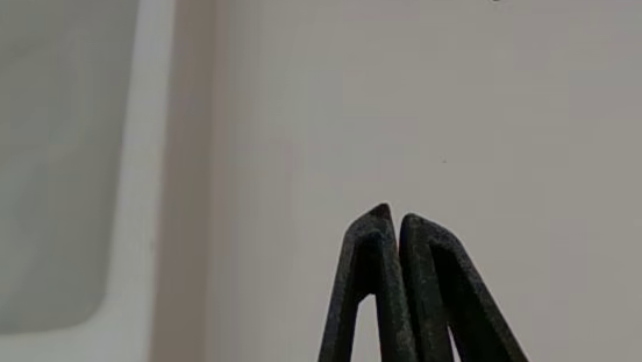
depth from camera for the spot at column 173, row 51 I'd estimate 281 mm.
I'm trying to figure out if the spot at column 611, row 320 or the spot at column 333, row 8 is closer to the camera. Which? It's the spot at column 611, row 320.
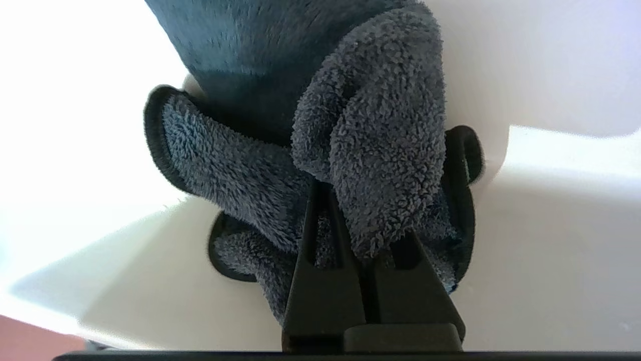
depth from camera for the spot at column 64, row 39 I'd estimate 159 mm.
